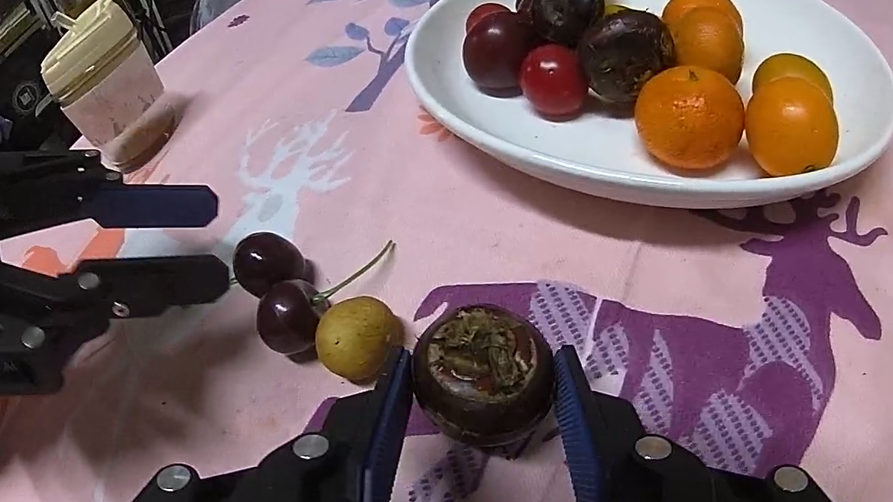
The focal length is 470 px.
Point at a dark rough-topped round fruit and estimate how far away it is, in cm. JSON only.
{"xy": [482, 366], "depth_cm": 10.9}
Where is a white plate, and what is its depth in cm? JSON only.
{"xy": [852, 63], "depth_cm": 18.2}
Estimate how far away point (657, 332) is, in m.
0.139
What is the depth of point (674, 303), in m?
0.144
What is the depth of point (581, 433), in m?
0.089
